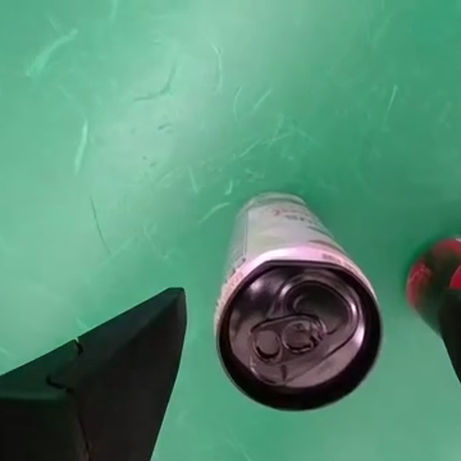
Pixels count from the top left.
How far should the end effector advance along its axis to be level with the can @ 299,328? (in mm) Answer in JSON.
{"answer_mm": 26}

